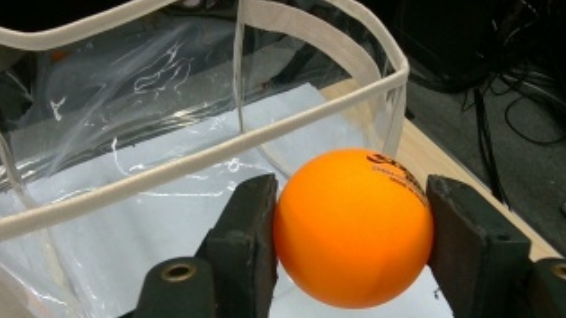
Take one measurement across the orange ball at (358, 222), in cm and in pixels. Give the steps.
Actual span ~ 3.5 cm
Endpoints: (297, 284), (409, 172)
Apparent span = sqrt((409 - 297)**2 + (284 - 172)**2) = 158 px
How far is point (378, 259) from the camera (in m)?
0.078
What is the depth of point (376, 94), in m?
0.226
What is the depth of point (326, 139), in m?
0.483
